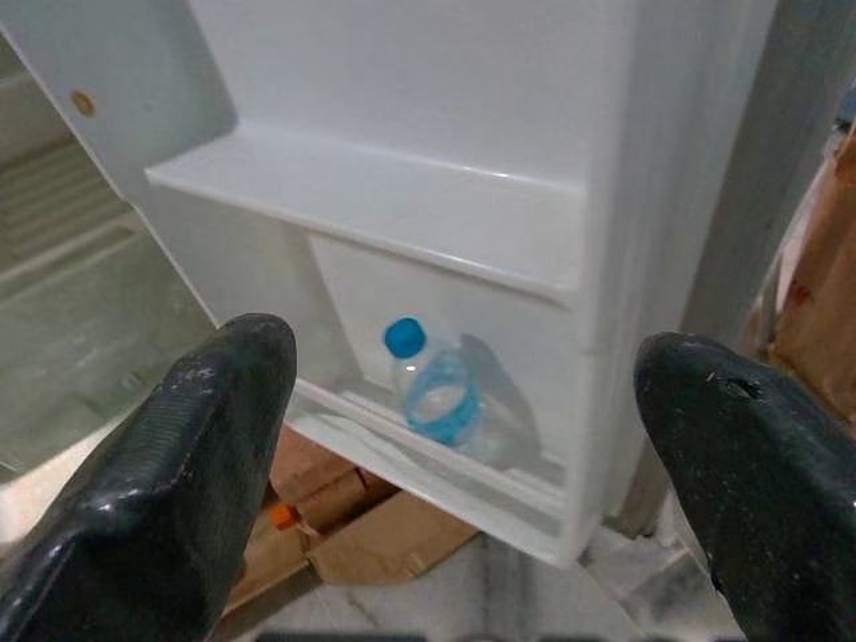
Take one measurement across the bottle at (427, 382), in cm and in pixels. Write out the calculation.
Physical span ≈ 6.1 cm
Endpoints: (396, 393), (468, 369)
Span in the image = sqrt((468 - 396)^2 + (393 - 369)^2) = 76 px
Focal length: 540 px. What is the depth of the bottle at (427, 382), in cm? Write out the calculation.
Distance from the camera = focal length * physical span / span in the image = 540 * 6.1 / 76 = 43.3 cm
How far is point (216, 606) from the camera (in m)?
0.070
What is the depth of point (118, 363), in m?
0.664
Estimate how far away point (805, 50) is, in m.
0.199
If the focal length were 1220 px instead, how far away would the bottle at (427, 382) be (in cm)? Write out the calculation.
Distance from the camera = focal length * physical span / span in the image = 1220 * 6.1 / 76 = 97.9 cm
